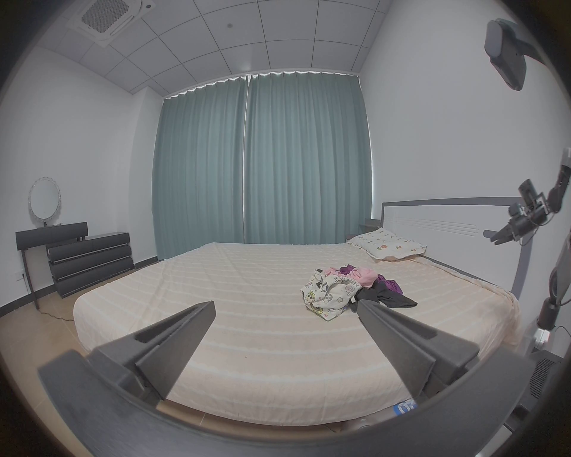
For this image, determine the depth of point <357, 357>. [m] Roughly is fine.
Estimated at 0.29 meters.
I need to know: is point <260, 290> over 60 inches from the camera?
No
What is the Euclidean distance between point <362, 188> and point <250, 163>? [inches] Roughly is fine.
Close to 59 inches.
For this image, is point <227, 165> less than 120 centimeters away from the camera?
No
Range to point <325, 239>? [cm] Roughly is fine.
199 centimeters.
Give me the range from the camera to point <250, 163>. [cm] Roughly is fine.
It's roughly 192 centimeters from the lens.
